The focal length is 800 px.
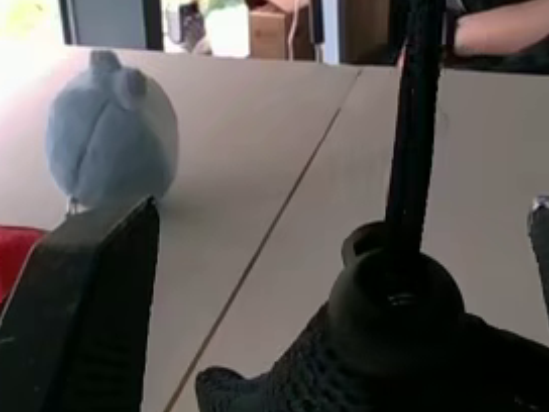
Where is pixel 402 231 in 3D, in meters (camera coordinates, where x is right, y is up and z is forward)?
(0.016, -0.003, 0.103)

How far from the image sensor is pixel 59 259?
3.05 inches

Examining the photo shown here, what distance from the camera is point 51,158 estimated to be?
38.8 cm

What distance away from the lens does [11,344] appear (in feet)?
0.223

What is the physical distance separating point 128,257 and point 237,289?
26.0 centimetres

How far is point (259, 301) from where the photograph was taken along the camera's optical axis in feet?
1.112

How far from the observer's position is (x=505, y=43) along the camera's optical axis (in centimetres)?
83.4

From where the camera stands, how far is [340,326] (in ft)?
0.342

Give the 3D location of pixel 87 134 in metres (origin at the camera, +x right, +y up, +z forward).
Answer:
(-0.089, 0.034, 0.375)

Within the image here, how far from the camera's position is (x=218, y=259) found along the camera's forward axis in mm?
369

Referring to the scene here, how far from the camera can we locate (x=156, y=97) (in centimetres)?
38.1

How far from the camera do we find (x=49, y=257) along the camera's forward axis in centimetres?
7.8

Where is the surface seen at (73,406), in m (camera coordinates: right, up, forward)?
(-0.017, -0.017, 0.067)
